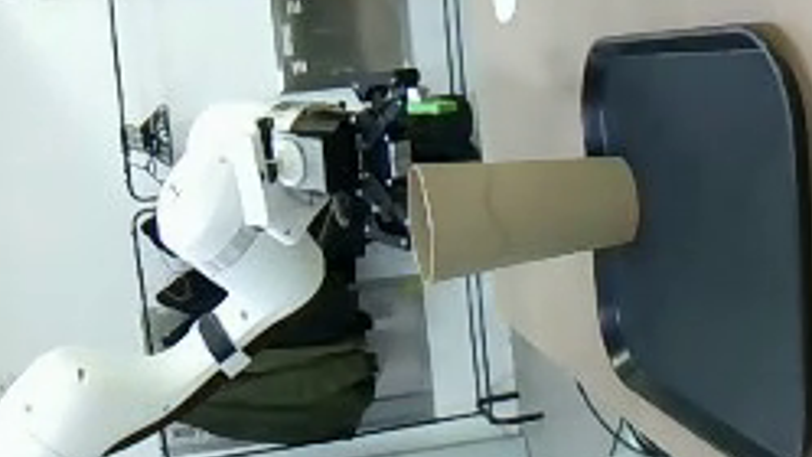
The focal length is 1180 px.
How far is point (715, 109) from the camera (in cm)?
70.5
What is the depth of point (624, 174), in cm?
85.4
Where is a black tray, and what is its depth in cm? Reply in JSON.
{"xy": [712, 295], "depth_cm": 74.6}
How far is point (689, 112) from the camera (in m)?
0.748
